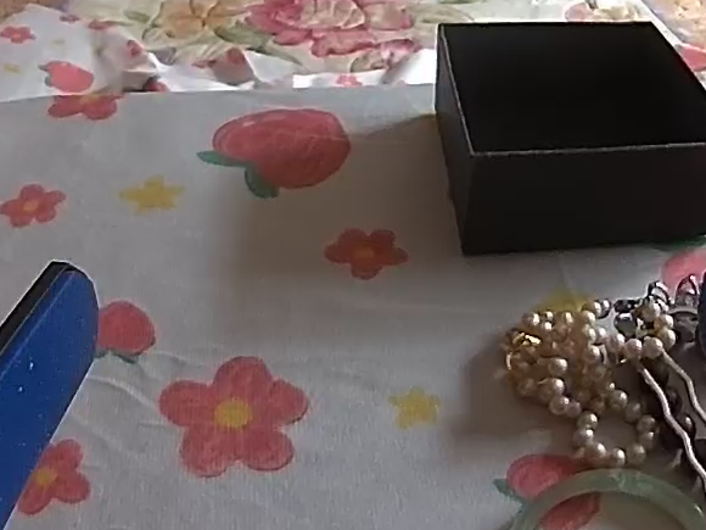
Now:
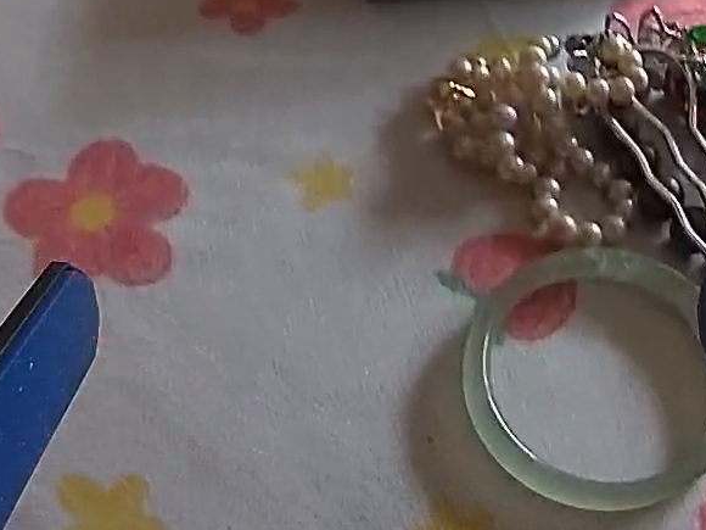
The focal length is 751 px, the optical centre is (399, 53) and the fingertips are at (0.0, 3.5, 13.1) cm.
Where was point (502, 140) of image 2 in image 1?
[554, 384]
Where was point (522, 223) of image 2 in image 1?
[565, 447]
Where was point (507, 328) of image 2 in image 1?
[541, 524]
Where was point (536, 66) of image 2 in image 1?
[585, 327]
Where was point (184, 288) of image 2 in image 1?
[300, 476]
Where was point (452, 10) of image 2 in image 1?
[532, 265]
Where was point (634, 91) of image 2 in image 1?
[664, 349]
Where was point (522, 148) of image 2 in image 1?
[571, 389]
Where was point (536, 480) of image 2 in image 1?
out of view
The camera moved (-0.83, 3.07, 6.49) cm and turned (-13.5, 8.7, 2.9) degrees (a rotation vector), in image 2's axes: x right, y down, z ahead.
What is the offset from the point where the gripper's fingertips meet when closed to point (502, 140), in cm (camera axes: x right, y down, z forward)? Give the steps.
In image 1: (554, 384)
Lens distortion: too large to triangulate
Depth by eye ≈ 21.1 cm
Right of the camera = (x − centre x) × depth / focal length = (502 − 399) × 21.1 / 751 = 2.9 cm
Down from the camera = (y − centre y) × depth / focal length = (140 − 53) × 21.1 / 751 = 2.4 cm
Offset = (right, down, depth) − fingertips = (2.9, 2.4, 21.1) − (0.0, 3.5, 13.1) = (2.9, -1.1, 8.0) cm
Would closing now pinch that exact spot? no
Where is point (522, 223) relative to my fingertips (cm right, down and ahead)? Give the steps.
In image 1: (565, 447)
Lens distortion: too large to triangulate
Depth by eye ≈ 20.6 cm
Right of the camera ≈ 3.5 cm
Down from the camera ≈ 4.8 cm
Offset = (right, down, depth) − fingertips = (3.5, 4.8, 20.6) − (0.0, 3.5, 13.1) = (3.5, 1.3, 7.5) cm
Would closing now pinch that exact spot? no
